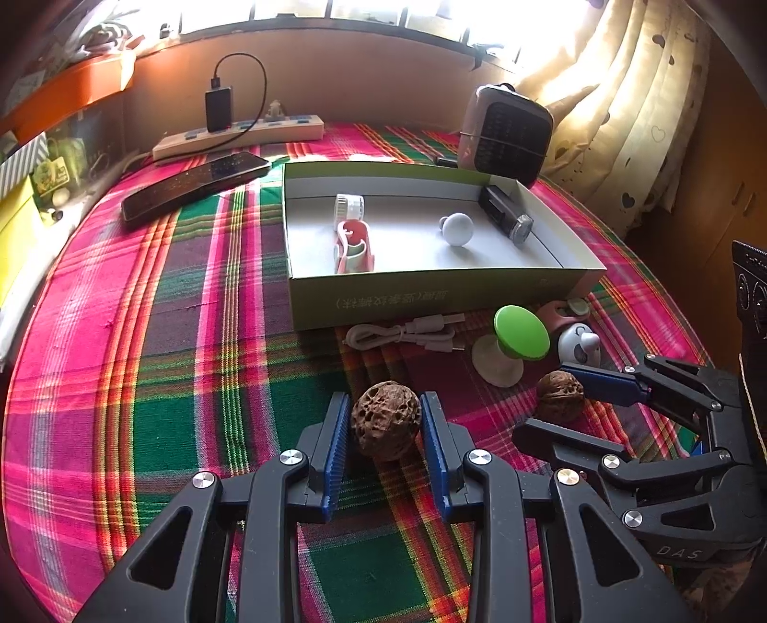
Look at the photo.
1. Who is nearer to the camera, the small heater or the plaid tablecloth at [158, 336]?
The plaid tablecloth
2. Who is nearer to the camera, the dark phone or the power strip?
The dark phone
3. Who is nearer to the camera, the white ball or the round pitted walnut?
The round pitted walnut
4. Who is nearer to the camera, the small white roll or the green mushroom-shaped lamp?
The green mushroom-shaped lamp
